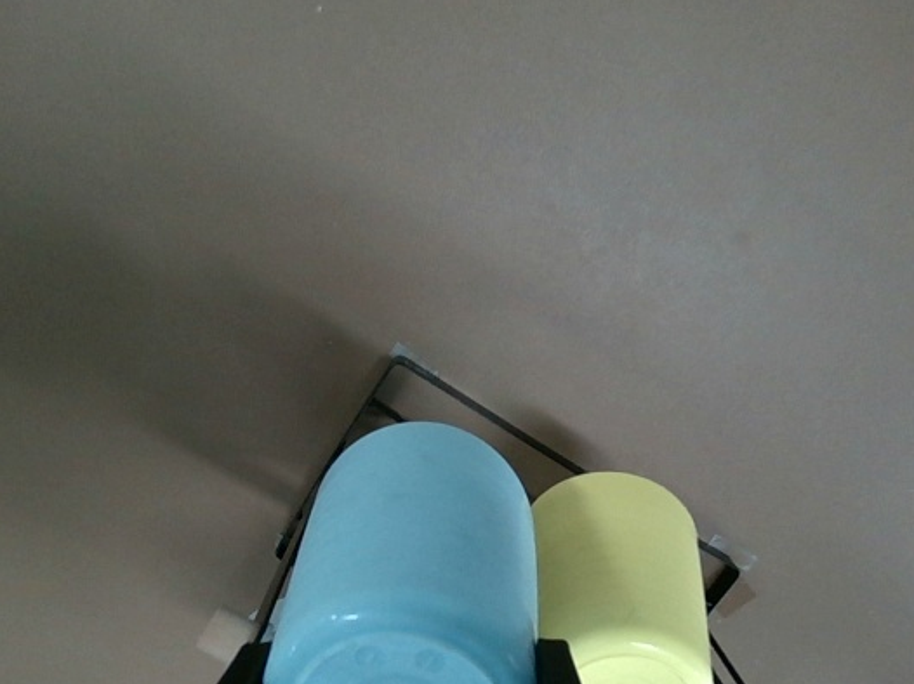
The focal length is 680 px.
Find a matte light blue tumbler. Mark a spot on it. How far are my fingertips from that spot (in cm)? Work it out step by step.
Where the fingertips would meet: at (406, 671), depth ~ 16.4 cm
Matte light blue tumbler: at (402, 665), depth ~ 12.6 cm
Ahead = object depth - fingertip depth = 12.6 - 16.4 = -3.8 cm
Right of the fingertips ~ 0.2 cm
Down from the fingertips ~ -1.6 cm
Distance = sqrt(ahead**2 + right**2 + down**2) = sqrt((-3.8)**2 + 0.2**2 + (-1.6)**2) = 4.1 cm
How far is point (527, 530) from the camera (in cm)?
17.8
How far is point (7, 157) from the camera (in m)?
0.316
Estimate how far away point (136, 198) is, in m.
0.323
